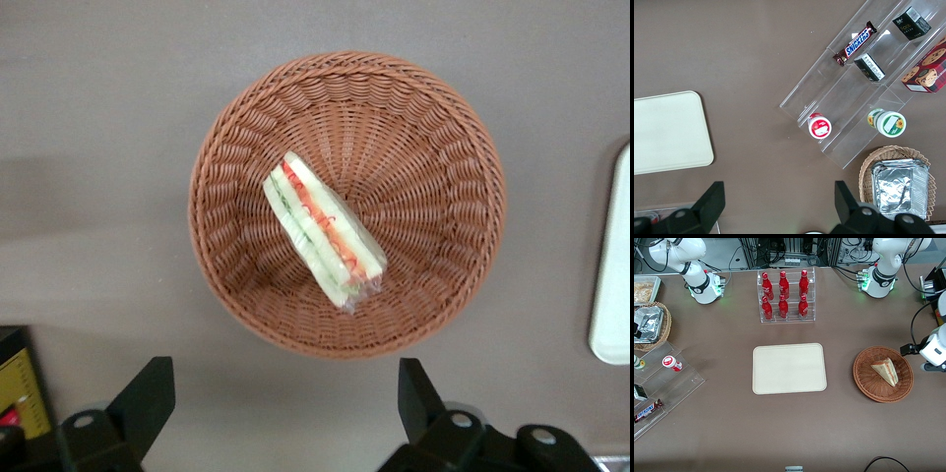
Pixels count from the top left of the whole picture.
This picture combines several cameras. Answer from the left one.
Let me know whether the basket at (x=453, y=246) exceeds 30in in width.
Nope

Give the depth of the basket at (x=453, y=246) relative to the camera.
~15.4in

